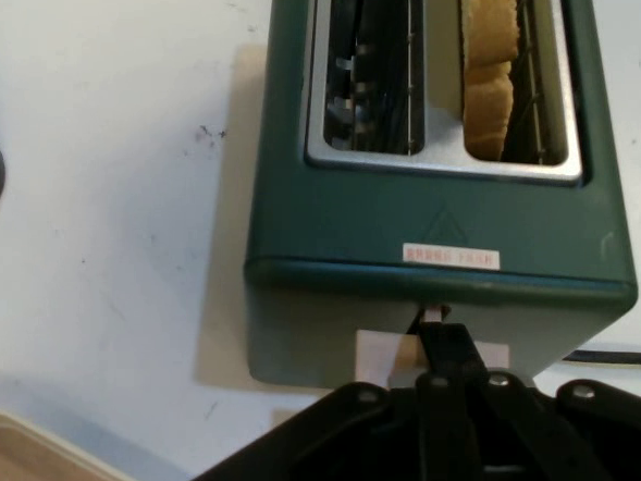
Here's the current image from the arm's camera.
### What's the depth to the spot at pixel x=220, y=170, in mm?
Approx. 394 millimeters.

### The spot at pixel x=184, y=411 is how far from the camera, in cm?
Approx. 33.3 centimeters.

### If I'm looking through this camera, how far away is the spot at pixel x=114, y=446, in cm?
Approx. 32.4 centimeters.

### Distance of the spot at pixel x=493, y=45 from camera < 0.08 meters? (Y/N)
N.

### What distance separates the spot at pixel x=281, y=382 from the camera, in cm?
Approx. 32.7 centimeters.

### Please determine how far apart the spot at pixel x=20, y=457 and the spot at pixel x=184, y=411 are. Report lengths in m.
Approx. 0.077 meters.

